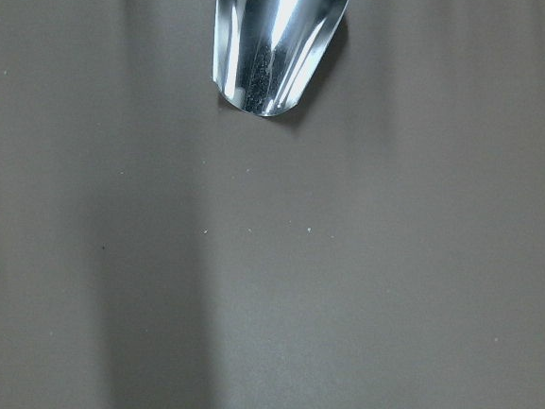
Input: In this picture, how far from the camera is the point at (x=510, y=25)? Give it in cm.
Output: 34.5 centimeters.
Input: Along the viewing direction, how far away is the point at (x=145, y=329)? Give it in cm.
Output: 35.7 centimeters.
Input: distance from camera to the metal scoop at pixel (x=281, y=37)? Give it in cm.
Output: 32.3 centimeters.
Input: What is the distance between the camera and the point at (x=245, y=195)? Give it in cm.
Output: 35.2 centimeters.
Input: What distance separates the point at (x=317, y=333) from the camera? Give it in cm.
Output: 35.6 centimeters.
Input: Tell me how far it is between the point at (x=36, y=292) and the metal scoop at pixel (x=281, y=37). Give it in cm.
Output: 28.0 centimeters.
